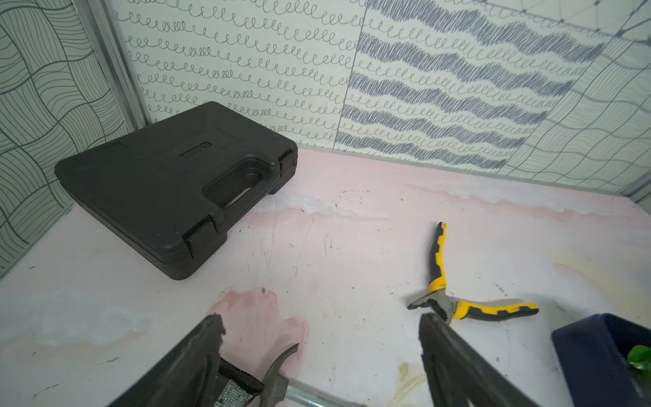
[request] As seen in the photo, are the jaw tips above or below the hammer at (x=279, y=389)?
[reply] above
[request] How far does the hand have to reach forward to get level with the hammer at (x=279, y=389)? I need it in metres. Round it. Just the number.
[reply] 0.04
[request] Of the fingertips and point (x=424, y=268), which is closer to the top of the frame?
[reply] point (x=424, y=268)
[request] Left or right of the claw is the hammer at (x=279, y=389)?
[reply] left
